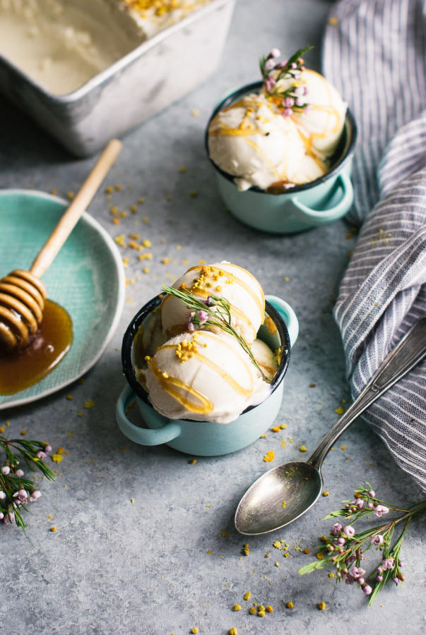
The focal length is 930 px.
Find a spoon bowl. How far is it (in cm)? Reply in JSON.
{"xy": [278, 498], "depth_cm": 53.3}
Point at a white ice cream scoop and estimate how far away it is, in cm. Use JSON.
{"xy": [203, 378], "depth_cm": 48.9}
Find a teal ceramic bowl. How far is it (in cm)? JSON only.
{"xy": [206, 430], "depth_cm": 51.6}
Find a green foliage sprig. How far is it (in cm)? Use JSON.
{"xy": [212, 317], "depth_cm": 50.3}
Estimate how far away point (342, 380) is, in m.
0.588
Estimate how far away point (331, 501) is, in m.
0.545
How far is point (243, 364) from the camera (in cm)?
50.1
